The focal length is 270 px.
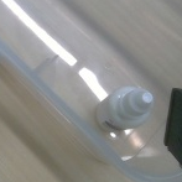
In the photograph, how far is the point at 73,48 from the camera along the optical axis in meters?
0.25

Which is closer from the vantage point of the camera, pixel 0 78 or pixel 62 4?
pixel 0 78

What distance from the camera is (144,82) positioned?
0.842 feet

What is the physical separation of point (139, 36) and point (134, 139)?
0.316 feet

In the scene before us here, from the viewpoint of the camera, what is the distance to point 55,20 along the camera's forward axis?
0.835ft

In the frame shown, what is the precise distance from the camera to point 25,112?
234 mm

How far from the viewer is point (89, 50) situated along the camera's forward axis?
254 millimetres

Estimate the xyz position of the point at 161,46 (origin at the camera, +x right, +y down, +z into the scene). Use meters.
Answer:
(0.065, -0.042, 0.266)

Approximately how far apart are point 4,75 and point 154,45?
0.470 feet

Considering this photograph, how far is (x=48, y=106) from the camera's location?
0.782ft

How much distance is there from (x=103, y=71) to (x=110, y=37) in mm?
34

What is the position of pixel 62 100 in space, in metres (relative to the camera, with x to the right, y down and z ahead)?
(-0.026, 0.009, 0.241)

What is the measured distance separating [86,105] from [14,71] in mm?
73

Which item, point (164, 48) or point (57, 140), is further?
point (164, 48)

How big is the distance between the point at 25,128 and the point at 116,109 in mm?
87

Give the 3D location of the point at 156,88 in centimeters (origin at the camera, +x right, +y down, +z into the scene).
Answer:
(5.9, -0.3, 25.7)

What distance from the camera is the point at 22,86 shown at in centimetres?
23.8

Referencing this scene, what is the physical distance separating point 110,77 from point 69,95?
42 mm

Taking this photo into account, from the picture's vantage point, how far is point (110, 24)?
26.2 cm

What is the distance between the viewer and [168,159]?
0.813 ft
